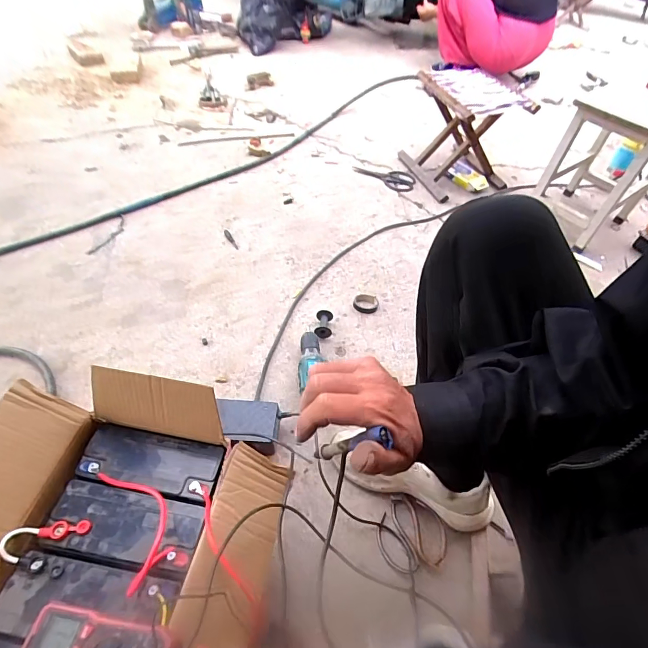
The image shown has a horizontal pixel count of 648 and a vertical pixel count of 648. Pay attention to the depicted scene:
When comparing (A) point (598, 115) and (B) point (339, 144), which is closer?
(A) point (598, 115)

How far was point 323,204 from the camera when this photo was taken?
1.211m

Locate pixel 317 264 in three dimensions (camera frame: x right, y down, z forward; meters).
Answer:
(-0.017, -0.156, 1.050)

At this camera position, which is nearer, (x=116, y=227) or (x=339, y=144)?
(x=116, y=227)

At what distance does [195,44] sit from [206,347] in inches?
84.47

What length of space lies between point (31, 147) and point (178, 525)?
1457 millimetres

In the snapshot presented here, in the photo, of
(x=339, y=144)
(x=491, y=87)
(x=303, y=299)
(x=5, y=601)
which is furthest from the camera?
(x=339, y=144)

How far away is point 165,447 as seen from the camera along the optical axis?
0.532m

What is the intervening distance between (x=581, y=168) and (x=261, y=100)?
1.234 meters

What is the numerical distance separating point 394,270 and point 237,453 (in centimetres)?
68.7

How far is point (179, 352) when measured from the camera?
0.837 metres

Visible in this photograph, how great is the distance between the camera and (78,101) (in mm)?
1604

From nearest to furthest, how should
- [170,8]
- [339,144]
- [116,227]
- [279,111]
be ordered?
[116,227]
[339,144]
[279,111]
[170,8]

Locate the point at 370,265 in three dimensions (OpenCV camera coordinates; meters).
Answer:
(0.124, -0.156, 1.063)

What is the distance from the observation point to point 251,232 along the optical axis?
112.8 centimetres

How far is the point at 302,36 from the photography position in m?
2.233

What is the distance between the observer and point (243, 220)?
115.7cm

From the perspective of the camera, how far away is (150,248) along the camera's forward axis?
104.6 centimetres

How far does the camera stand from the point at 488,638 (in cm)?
54.4

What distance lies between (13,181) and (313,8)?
193.5 centimetres

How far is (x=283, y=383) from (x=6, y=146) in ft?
4.413

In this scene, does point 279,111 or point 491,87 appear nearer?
point 491,87

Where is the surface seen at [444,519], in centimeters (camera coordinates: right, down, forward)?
(19.0, 31.0, 63.5)
